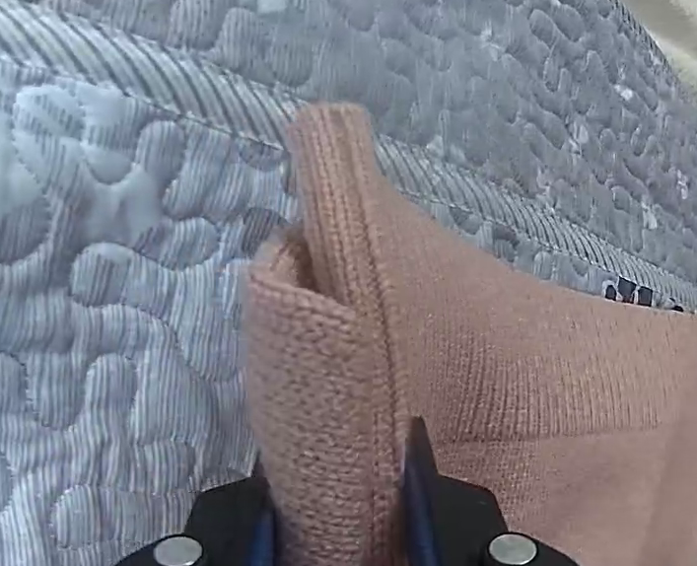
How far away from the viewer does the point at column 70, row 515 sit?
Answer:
It's about 0.131m away.
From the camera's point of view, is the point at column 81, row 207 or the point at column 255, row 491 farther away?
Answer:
The point at column 81, row 207, I'd say.
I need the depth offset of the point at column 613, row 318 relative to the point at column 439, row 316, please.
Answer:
About 0.114m.
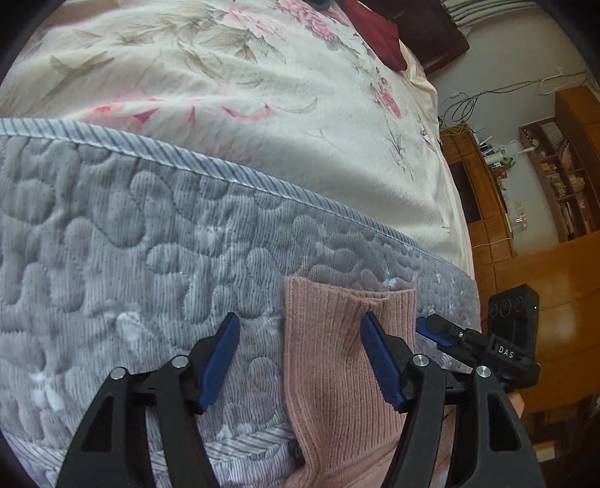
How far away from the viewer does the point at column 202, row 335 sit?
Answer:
It's about 0.100m away.
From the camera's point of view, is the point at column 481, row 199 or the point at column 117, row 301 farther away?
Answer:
The point at column 481, row 199, I'd say.
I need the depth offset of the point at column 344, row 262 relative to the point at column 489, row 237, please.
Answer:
About -1.047m.
